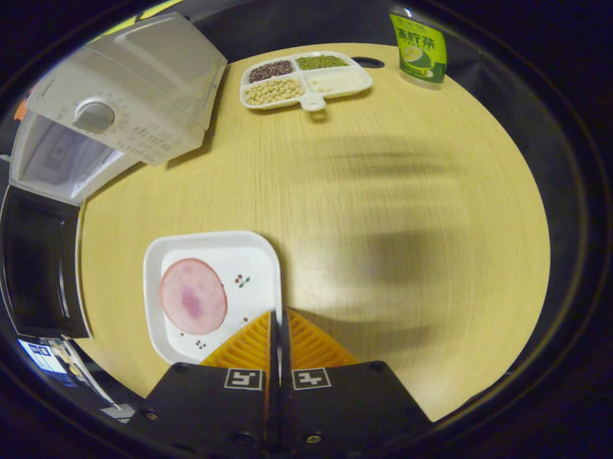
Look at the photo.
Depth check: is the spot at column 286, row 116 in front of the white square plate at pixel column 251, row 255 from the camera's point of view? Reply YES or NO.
NO.
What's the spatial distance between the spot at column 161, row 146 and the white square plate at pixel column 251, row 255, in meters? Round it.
0.16 meters.
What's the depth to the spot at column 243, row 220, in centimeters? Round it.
17 centimeters.
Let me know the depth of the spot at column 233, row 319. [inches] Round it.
6 inches.
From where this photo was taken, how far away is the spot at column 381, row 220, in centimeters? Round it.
15 centimeters.
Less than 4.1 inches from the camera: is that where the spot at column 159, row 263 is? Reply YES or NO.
NO.
